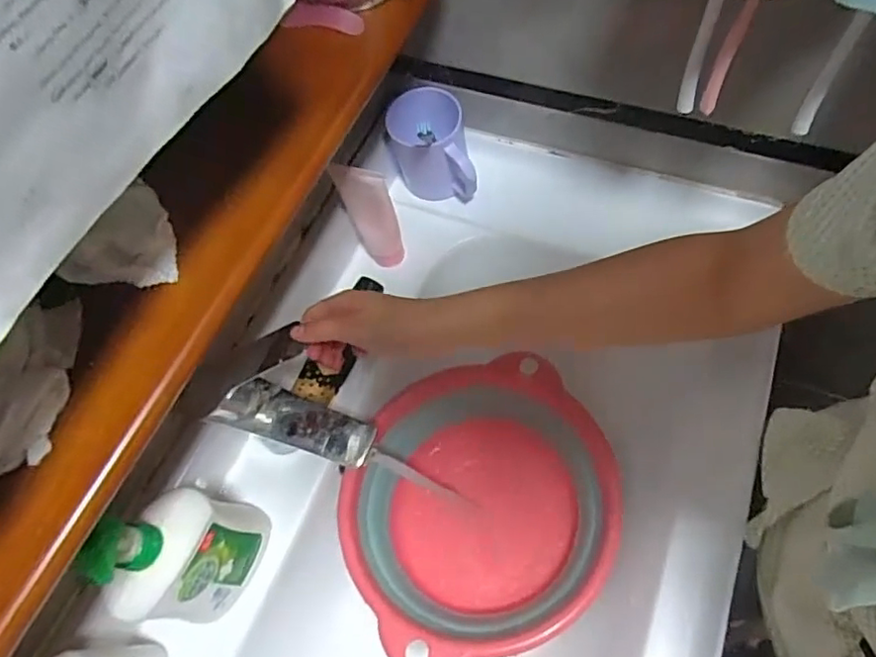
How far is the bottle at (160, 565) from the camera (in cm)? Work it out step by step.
Edge pixels: (77, 557), (262, 557)
Real size ~ 14.3 cm
Apparent size = 262 - 77 = 185 px
Focal length ~ 580 px
Depth = focal length * real size / apparent size = 580 * 14.3 / 185 = 44.8 cm
